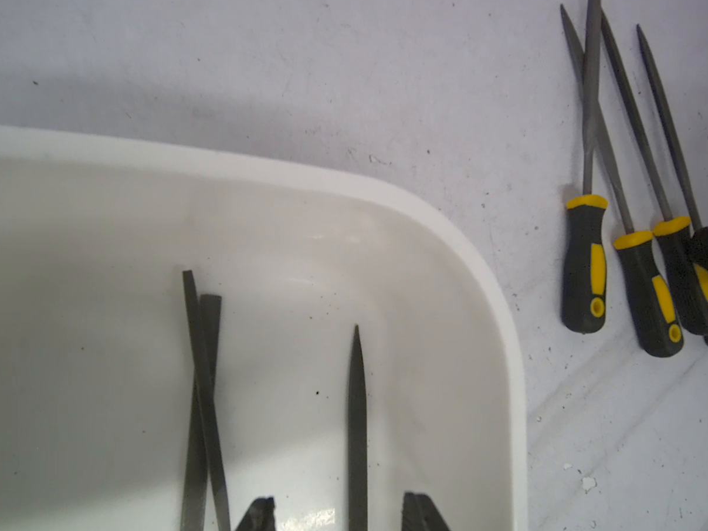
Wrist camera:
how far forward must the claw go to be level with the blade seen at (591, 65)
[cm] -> Approx. 17.3 cm.
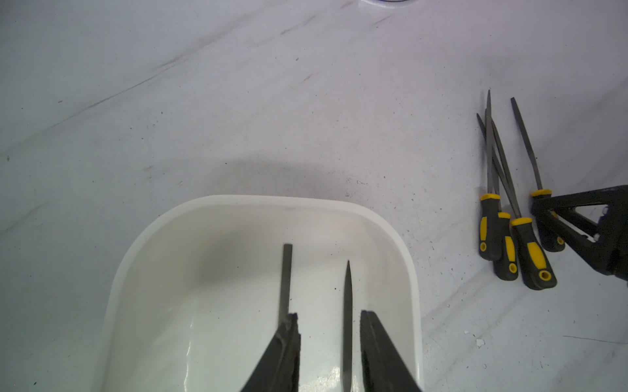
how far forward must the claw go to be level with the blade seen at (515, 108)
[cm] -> Approx. 21.3 cm.
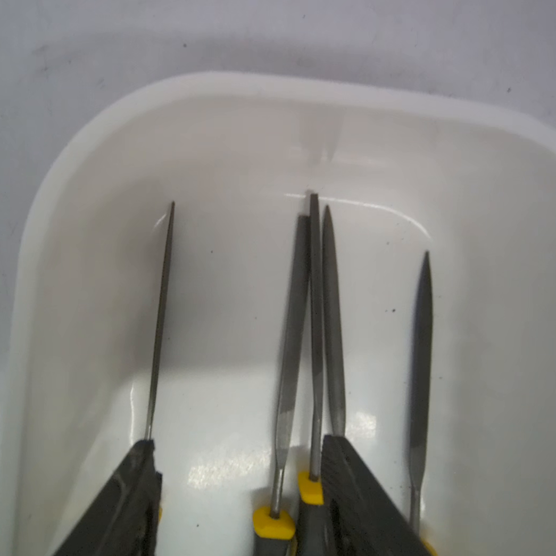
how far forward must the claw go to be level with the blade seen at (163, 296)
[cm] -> Approx. 6.4 cm.
